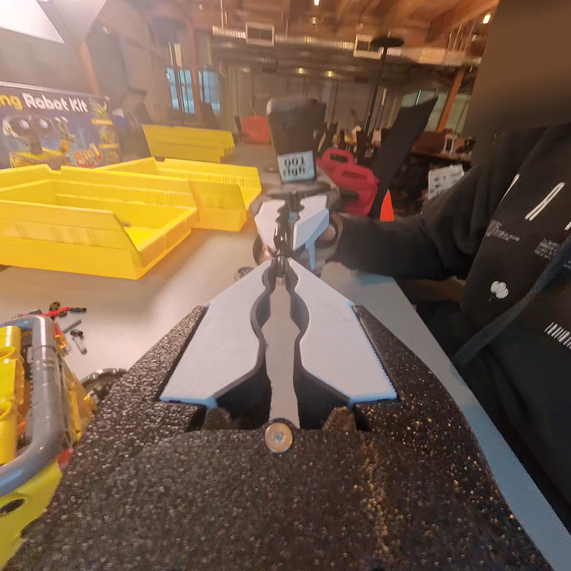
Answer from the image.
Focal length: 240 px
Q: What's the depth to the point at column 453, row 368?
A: 25.4 cm
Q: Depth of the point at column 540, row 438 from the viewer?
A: 18.0 cm
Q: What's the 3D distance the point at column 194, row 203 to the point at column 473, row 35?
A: 725.2 cm
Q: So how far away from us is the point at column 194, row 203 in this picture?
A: 46.8 cm
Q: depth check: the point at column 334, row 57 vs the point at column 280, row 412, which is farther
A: the point at column 334, row 57
